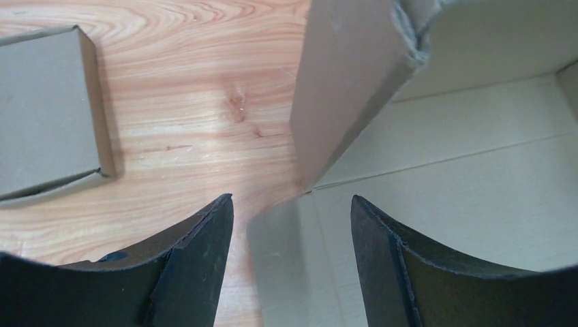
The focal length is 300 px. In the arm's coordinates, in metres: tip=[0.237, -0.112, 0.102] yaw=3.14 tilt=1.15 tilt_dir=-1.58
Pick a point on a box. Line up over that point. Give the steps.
Box: at (56, 163)
Spot straight below the gripper: (289, 217)
Error right in the image ≈ -0.172 m
Error up in the image ≈ 0.035 m
Image right, in the arm's axes = (cos(yaw), sin(yaw)) = (cos(3.14), sin(3.14)) = (-1.000, 0.002)
Image up, in the arm's axes = (-sin(yaw), cos(yaw)) = (-0.002, -1.000)
Move = error right · image right + error up · image up = -0.172 · (-1.000, 0.002) + 0.035 · (-0.002, -1.000) = (0.172, -0.035) m
Target = tip + move = (0.237, -0.112) + (0.172, -0.035) = (0.409, -0.147) m
Distance to move = √(0.172² + (-0.035)²) = 0.176 m
Lined up already (within 0.02 m)? 0.176 ≥ 0.02, so no
